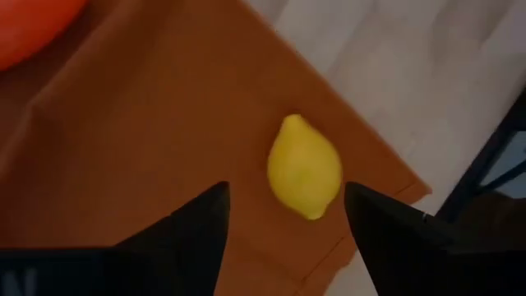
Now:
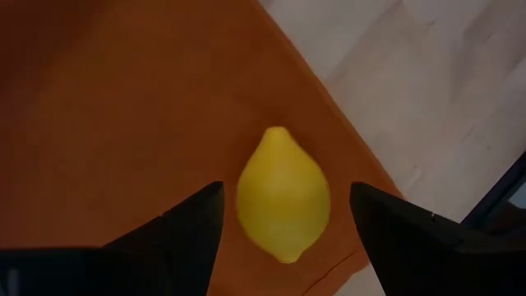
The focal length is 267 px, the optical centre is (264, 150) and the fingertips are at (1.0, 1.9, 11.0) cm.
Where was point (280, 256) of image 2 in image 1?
[307, 212]
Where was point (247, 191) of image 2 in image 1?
[276, 165]
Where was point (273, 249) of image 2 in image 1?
[300, 210]
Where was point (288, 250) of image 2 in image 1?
[313, 207]
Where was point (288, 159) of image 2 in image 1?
[304, 138]
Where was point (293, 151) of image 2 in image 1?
[307, 132]
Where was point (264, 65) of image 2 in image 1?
[275, 67]
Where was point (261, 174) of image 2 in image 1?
[284, 153]
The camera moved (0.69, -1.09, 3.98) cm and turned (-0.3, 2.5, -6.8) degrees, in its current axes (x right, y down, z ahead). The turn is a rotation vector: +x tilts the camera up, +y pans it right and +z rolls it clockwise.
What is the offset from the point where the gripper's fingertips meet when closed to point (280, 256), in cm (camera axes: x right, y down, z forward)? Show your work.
Same point in image 1: (307, 212)
Lens distortion: small
Corrected for the turn = (307, 212) rotated by (0.3, -2.5, 6.8) degrees = (288, 214)
Parallax in y = 214 - 256 = -42 px
Pixels from centre = 214 - 150 = 64 px
Depth = (focal length · move down - pixels from centre · move ahead) / parallax = (267 · (-1.09) - 64 · 3.98) / (-42) = (-291.03 - 254.72) / (-42) = -545.75 / (-42) = 13.0 cm
Right of the camera = (x - centre x) · depth / focal length = (280 - 264) · 13.0 / 267 = 0.8 cm
Down from the camera = (y - centre y) · depth / focal length = (256 - 150) · 13.0 / 267 = 5.2 cm
From the fingertips = (right, down, depth) - fingertips = (0.8, 5.2, 13.0) - (1.0, 1.9, 11.0) = (-0.2, 3.3, 2.0) cm
Between the fingers? no
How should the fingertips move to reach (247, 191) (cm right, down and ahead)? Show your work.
Same point in image 1: (276, 165)
Lens distortion: small
Corrected for the turn = (276, 165) rotated by (0.3, -2.5, 6.8) degrees = (263, 164)
Parallax in y = 164 - 191 = -27 px
Pixels from centre = 164 - 150 = 14 px
Depth = (focal length · move down - pixels from centre · move ahead) / parallax = (267 · (-1.09) - 14 · 3.98) / (-27) = (-291.03 - 55.72) / (-27) = -346.75 / (-27) = 12.8 cm
Right of the camera = (x - centre x) · depth / focal length = (247 - 264) · 12.8 / 267 = -0.8 cm
Down from the camera = (y - centre y) · depth / focal length = (191 - 150) · 12.8 / 267 = 2.0 cm
From the fingertips = (right, down, depth) - fingertips = (-0.8, 2.0, 12.8) - (1.0, 1.9, 11.0) = (-1.8, 0.1, 1.8) cm
Between the fingers? no
